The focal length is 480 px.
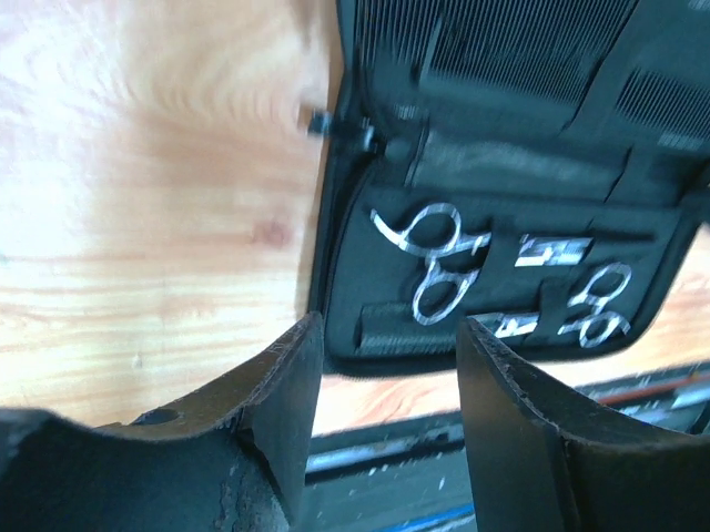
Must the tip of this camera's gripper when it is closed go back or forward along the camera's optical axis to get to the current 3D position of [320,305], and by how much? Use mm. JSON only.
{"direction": "forward", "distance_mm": 63}

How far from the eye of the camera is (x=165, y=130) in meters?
0.164

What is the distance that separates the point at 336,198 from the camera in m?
0.191

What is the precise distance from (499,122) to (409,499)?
0.243 m

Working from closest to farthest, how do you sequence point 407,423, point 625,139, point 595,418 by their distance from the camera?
point 595,418 < point 625,139 < point 407,423

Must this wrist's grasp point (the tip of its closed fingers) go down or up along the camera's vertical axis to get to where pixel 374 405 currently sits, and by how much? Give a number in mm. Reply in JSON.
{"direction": "down", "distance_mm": 56}

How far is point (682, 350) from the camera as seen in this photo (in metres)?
0.343

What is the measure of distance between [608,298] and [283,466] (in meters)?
0.237

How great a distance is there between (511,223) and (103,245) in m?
0.167

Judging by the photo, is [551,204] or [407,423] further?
[407,423]

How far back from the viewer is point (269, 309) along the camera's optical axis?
20.8 centimetres

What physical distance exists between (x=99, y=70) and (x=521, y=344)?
22.4 centimetres

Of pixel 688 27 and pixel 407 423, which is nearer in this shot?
pixel 688 27

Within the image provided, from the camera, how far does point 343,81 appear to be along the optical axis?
0.563 ft

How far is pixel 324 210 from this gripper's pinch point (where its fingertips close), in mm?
65

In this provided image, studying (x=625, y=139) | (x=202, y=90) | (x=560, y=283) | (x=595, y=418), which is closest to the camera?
(x=595, y=418)

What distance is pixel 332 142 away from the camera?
0.182 meters

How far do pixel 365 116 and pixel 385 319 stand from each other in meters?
0.094

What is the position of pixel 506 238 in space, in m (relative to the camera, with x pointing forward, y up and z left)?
(0.220, 0.013, -0.071)

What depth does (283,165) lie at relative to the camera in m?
0.182

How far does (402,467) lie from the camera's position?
0.952 feet

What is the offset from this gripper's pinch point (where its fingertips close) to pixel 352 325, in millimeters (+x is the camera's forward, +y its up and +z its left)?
(73, -8, 12)

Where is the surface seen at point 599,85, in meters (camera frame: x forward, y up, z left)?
(0.198, 0.078, -0.105)

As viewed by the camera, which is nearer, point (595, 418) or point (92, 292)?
point (595, 418)

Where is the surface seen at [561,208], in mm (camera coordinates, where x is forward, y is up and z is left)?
(225, 28, -101)

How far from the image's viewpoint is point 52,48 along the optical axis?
14.4 cm

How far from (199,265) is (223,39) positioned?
0.267 feet
